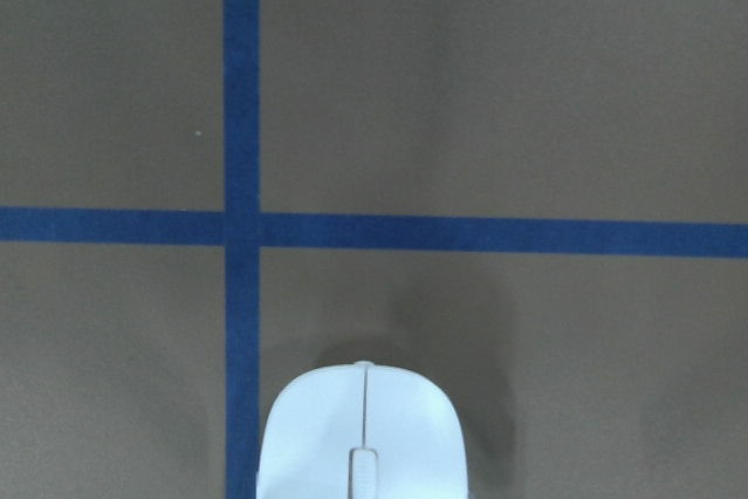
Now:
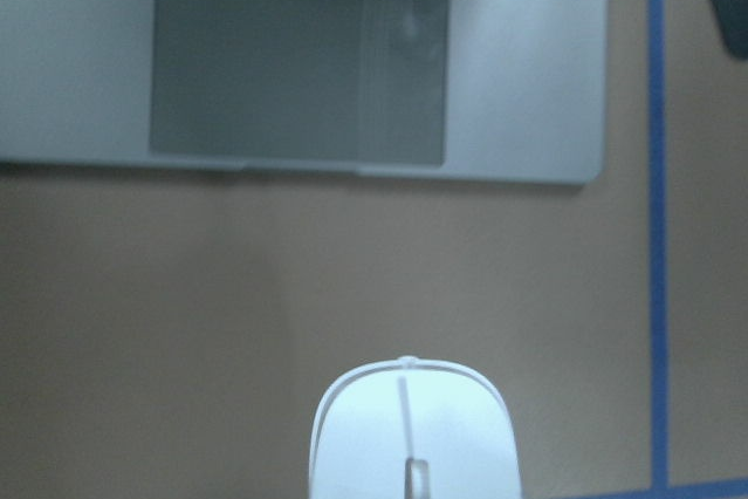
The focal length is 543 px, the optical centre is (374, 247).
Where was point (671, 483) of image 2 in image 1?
out of view
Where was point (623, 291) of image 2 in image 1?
out of view
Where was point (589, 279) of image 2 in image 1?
out of view
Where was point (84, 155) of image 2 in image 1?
out of view
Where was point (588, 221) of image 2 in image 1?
out of view
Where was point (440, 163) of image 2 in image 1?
out of view
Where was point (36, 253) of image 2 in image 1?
out of view
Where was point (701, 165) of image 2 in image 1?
out of view
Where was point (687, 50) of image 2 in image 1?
out of view
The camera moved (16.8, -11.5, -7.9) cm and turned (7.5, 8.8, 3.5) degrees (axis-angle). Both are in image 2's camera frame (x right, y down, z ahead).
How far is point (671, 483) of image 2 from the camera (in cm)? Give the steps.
Same point in image 1: out of view, so can't triangulate
Depth ~ 28.8 cm
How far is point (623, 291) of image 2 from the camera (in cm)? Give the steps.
Same point in image 1: out of view, so can't triangulate
Depth ~ 28.7 cm
